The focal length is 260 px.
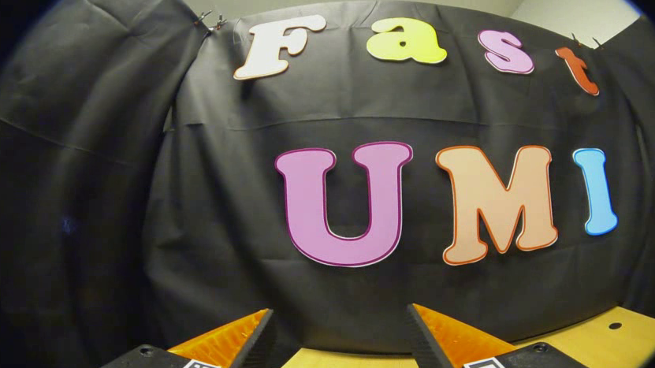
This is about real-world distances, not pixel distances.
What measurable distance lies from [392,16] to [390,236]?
858mm

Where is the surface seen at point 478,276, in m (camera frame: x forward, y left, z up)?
(0.471, -0.348, -0.241)

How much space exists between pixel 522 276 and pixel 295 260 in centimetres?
56.2

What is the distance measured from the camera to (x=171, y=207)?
0.60 meters

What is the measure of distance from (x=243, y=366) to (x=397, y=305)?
53.7 centimetres

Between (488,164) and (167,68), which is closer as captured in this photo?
(488,164)

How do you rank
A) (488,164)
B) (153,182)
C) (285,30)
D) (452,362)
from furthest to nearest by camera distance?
(285,30) > (153,182) > (488,164) > (452,362)

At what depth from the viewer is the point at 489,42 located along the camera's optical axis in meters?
0.64

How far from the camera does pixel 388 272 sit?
52.4 cm

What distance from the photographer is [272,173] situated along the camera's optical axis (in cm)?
60.7

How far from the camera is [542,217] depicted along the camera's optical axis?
0.46 m

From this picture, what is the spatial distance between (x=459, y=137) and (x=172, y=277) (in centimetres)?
87.5

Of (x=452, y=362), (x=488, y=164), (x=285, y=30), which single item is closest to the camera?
(x=452, y=362)

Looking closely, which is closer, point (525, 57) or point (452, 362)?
point (452, 362)

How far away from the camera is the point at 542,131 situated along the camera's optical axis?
0.53 m

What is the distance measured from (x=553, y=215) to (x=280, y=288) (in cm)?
74.7

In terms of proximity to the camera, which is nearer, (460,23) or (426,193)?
(426,193)

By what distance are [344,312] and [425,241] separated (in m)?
0.28

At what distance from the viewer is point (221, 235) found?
23.42 inches

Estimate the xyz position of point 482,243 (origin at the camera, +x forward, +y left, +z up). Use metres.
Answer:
(0.484, -0.356, -0.152)

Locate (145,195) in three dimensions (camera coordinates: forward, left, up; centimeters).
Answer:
(57.5, 51.3, -2.6)

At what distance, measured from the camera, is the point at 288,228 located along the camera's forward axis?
578mm

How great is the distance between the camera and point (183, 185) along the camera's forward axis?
2.014ft
